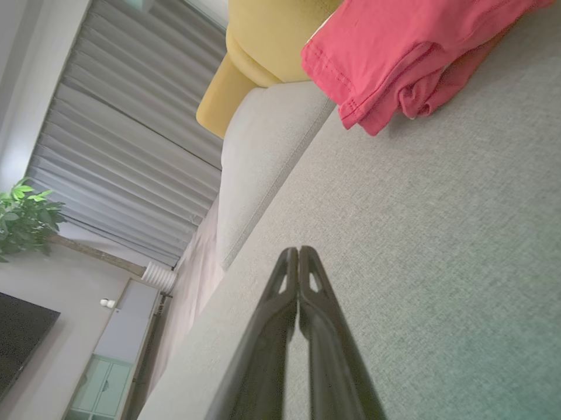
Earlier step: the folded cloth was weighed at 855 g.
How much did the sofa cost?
The photo can't show what the sofa cost.
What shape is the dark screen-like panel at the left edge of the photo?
Rectangular, partly cut off
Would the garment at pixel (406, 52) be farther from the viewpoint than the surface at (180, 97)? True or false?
False.
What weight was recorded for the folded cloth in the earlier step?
855 g
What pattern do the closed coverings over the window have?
Parallel slats or stripes
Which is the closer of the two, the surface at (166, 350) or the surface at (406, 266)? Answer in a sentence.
I'd say the surface at (406, 266).
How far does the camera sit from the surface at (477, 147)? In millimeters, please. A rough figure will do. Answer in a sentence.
That's 171 mm.
